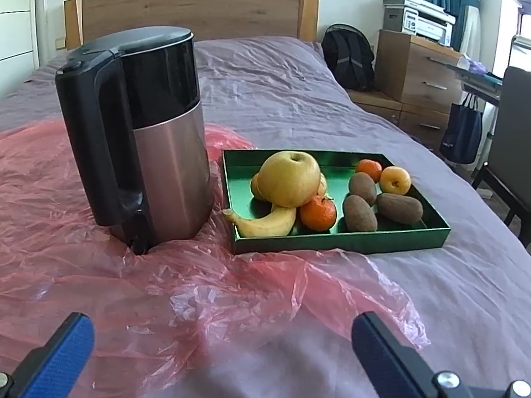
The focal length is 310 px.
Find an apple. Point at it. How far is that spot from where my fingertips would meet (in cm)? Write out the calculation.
Where the fingertips would meet: pixel (224, 309), depth ≈ 12.9 cm
Apple: pixel (288, 181), depth ≈ 33.8 cm
Forward = object depth − fingertip depth = 33.8 − 12.9 = 20.9 cm
Right of the fingertips ≈ 7.3 cm
Down from the fingertips ≈ -8.5 cm
Straight-line distance = √(forward² + right² + down²) = √(20.9² + 7.3² + (-8.5)²) = 23.7 cm
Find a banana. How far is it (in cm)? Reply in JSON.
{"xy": [280, 221], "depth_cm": 34.0}
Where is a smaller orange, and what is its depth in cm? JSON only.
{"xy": [319, 215], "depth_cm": 35.6}
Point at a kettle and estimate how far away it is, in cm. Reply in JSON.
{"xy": [127, 90], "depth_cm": 23.8}
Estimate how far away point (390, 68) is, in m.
1.505
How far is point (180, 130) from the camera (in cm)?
29.1
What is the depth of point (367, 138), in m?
0.645
